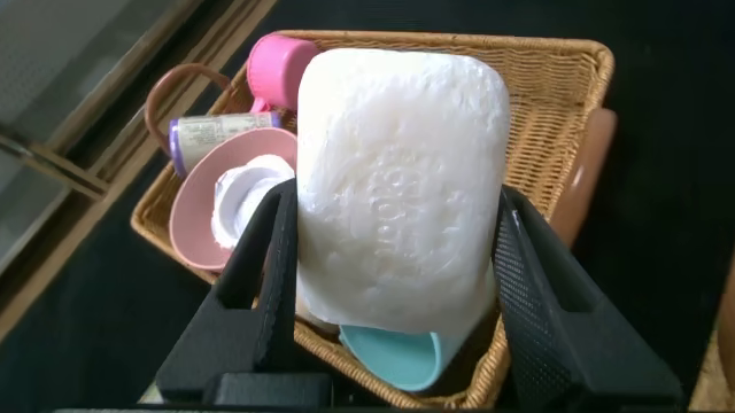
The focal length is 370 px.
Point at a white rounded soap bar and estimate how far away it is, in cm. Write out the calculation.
Location: (400, 189)
Edges: (391, 330), (407, 51)
Size in the image = sqrt((407 - 391)^2 + (330 - 51)^2) = 279 px
Physical size: about 9.2 cm
Distance from the camera = focal length * physical size / size in the image = 370 * 9.2 / 279 = 12.2 cm
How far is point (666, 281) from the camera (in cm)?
25.6
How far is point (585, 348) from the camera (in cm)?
8.0
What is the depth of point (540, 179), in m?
0.316
